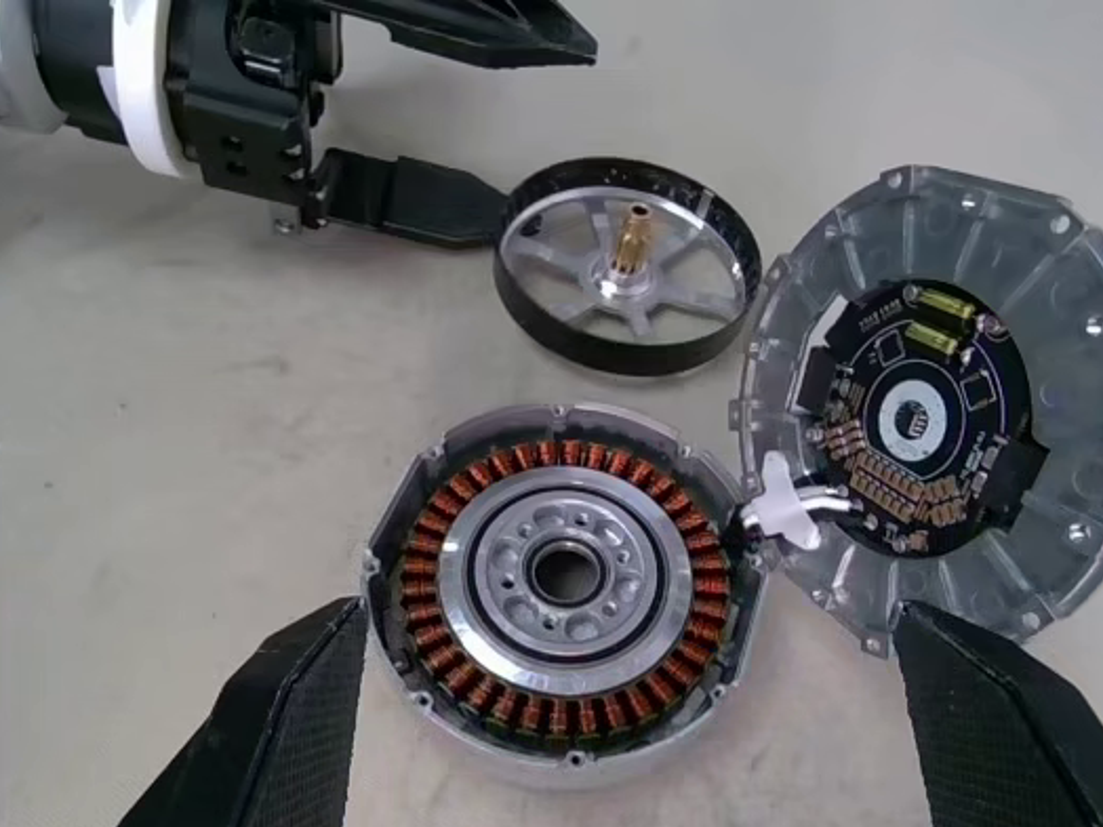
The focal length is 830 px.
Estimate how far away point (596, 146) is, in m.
0.309
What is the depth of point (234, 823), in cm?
6.5
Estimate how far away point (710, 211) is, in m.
0.279
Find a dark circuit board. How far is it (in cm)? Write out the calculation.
Location: (916, 388)
Edge pixels: (877, 291), (969, 540)
Span in the image = √((969 - 877)² + (540 - 291)²) = 265 px
Real span ≈ 5.1 cm
Distance from the camera = focal length · real span / span in the image = 830 · 5.1 / 265 = 16.0 cm
